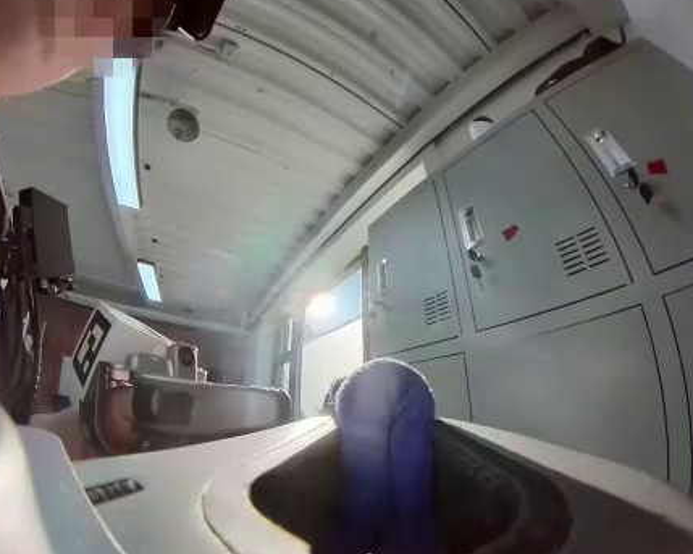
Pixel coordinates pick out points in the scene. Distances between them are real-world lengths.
Query: Length of the straight line joining the spot at (425, 341) and the spot at (235, 201)?
Result: About 2204 millimeters.
Query: Tell me whether the spot at (268, 183) is closer to the camera than the spot at (425, 341). Answer yes or no.
Result: No.
Query: Of the two, the spot at (338, 453) and the spot at (495, 236), which is closest to the camera?
Result: The spot at (338, 453).
